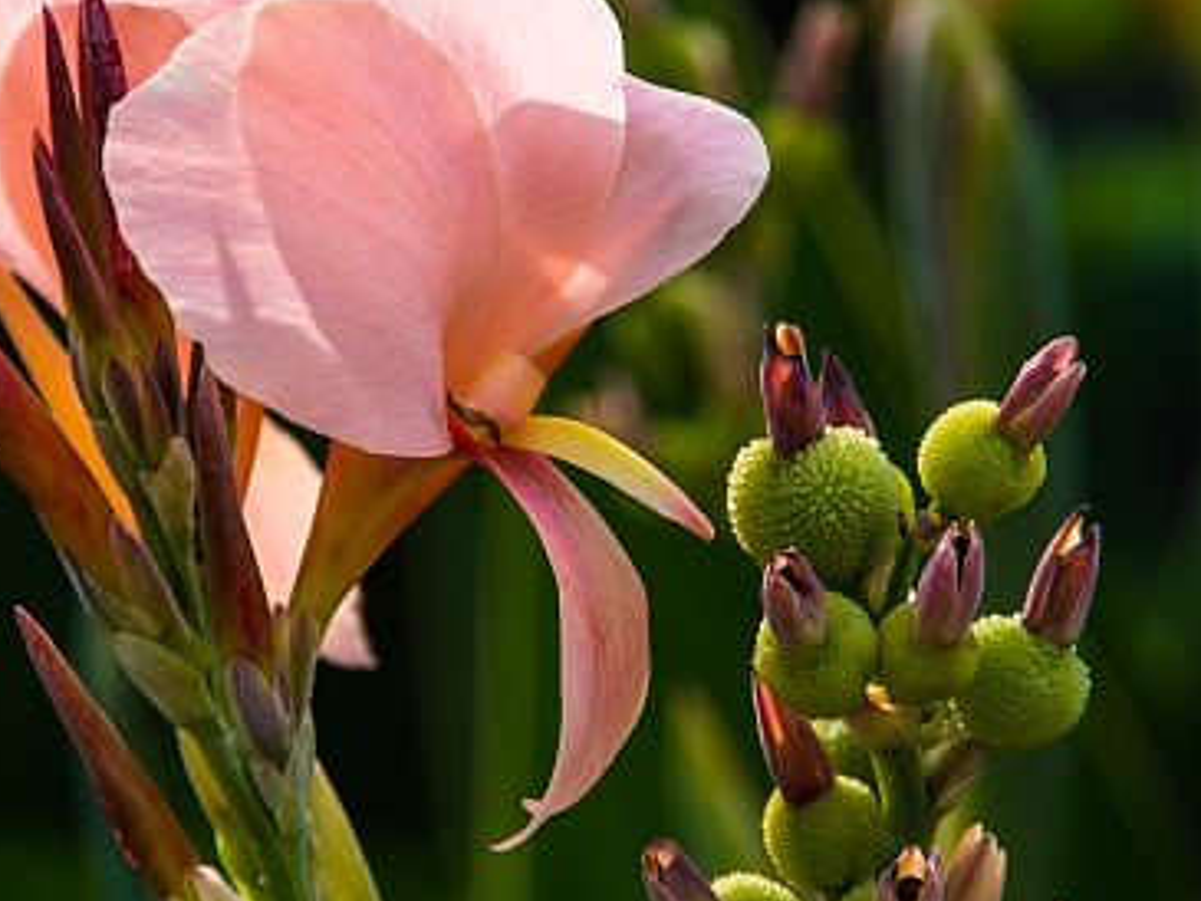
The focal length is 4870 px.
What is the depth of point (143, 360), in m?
0.49
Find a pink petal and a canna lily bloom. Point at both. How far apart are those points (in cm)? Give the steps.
Pink petal: pixel (580, 629), depth ≈ 49.8 cm
Canna lily bloom: pixel (435, 241), depth ≈ 48.0 cm
Difference across the image ≈ 4.2 cm
Depth difference = 49.8 - 48.0 = 1.8 cm
Distance = sqrt(difference across the image^2 + depth difference^2) = sqrt(4.2^2 + 1.8^2) = 4.6 cm
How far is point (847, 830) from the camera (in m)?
0.48
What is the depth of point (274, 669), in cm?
49.7
